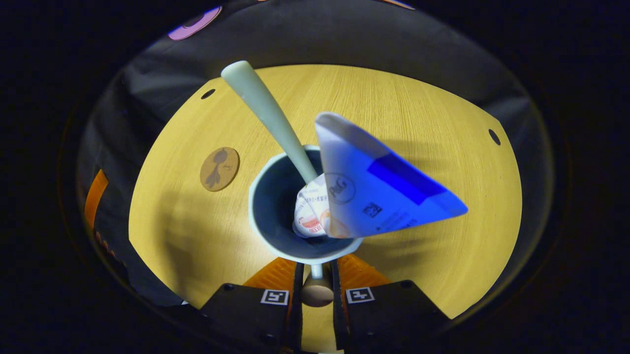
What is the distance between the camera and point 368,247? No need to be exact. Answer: 17 cm
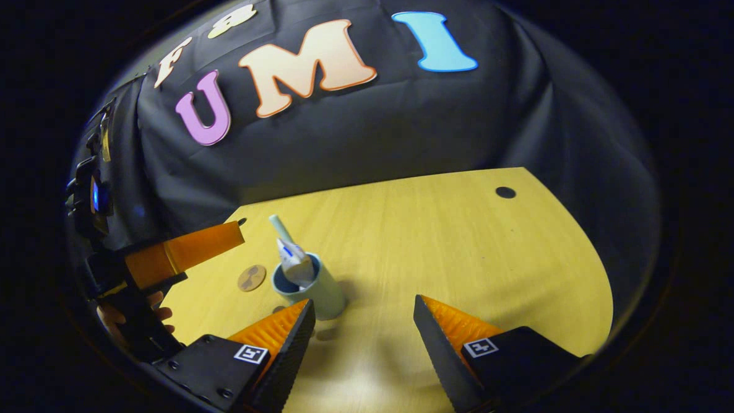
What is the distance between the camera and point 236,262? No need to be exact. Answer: 43 cm
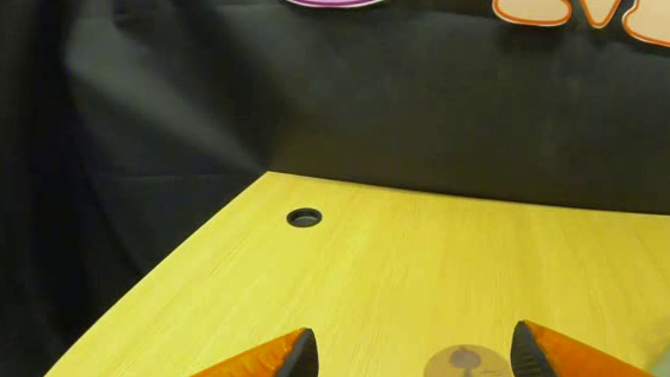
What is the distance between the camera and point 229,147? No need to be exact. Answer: 67 cm
